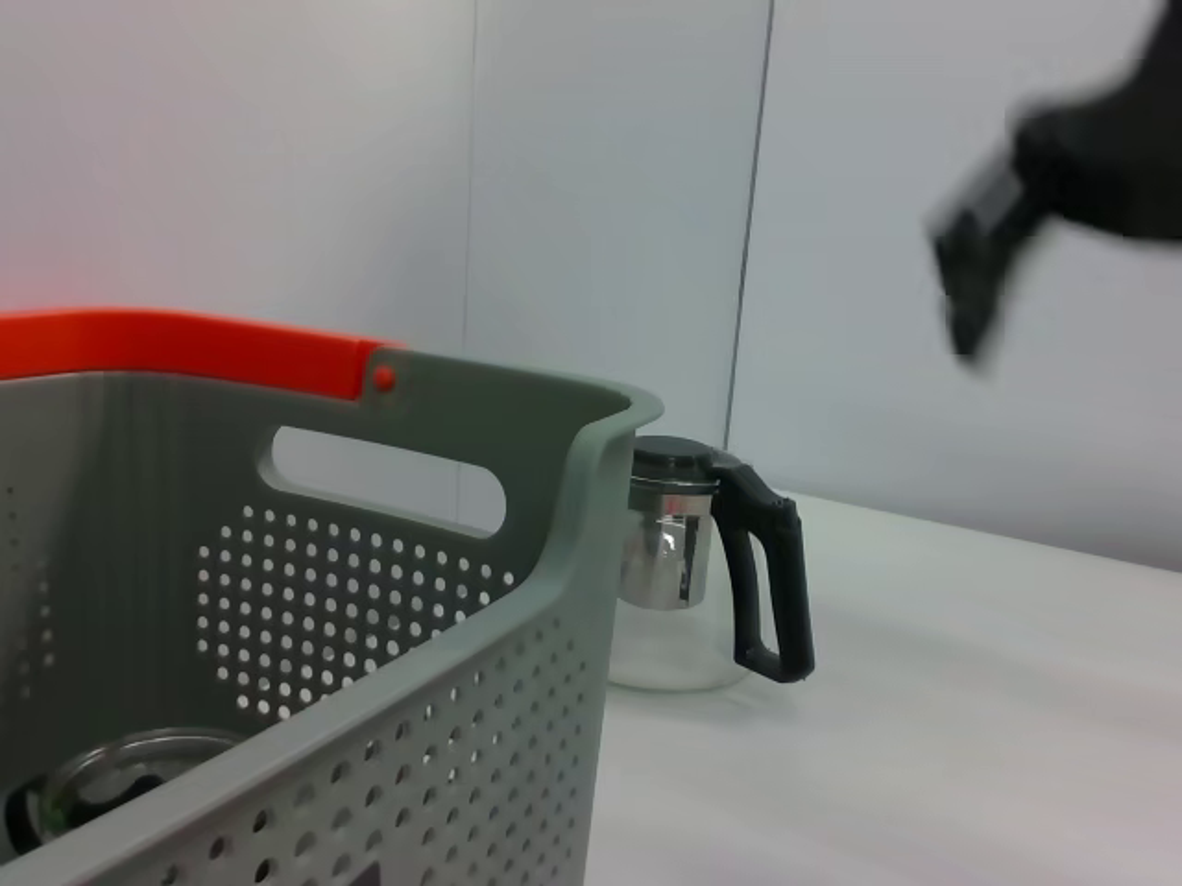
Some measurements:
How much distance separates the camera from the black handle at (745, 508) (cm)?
55.6
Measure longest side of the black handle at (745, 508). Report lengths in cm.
11.0
